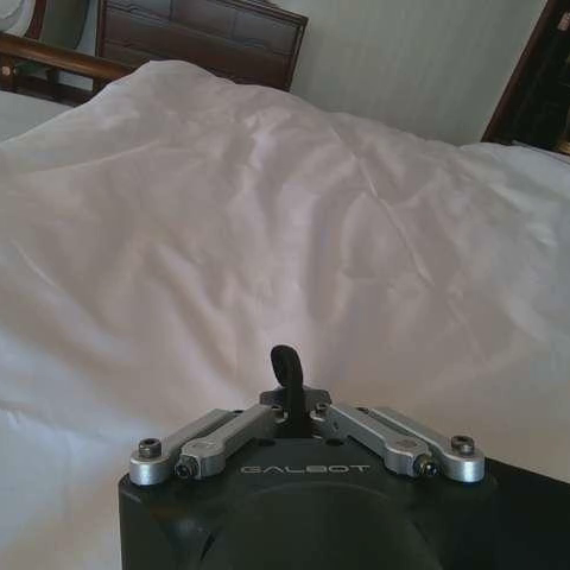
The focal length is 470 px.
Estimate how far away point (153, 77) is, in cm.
107.6
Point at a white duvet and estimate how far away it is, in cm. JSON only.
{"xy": [95, 279], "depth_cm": 32.1}
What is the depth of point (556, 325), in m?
0.482
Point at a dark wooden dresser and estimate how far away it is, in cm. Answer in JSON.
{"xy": [244, 40], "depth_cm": 268.0}
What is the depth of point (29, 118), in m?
1.179
